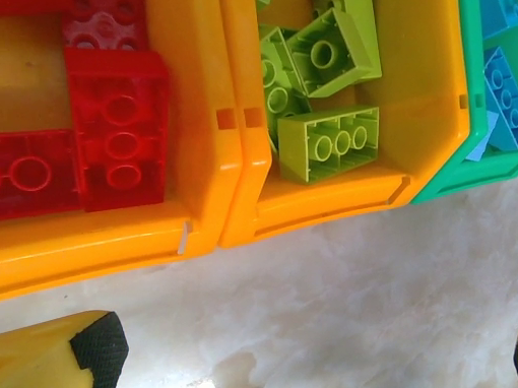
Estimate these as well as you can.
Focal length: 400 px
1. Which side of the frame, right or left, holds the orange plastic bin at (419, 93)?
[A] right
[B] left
[A]
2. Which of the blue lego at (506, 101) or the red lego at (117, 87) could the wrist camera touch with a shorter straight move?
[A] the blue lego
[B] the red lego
[B]
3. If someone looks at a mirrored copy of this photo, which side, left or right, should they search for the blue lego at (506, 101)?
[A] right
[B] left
[B]
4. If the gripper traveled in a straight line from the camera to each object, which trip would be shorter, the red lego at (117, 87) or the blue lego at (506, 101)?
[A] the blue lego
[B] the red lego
[B]
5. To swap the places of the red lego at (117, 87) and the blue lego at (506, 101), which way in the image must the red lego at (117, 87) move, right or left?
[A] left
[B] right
[B]
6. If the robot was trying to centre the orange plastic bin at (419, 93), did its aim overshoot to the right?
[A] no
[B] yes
[A]
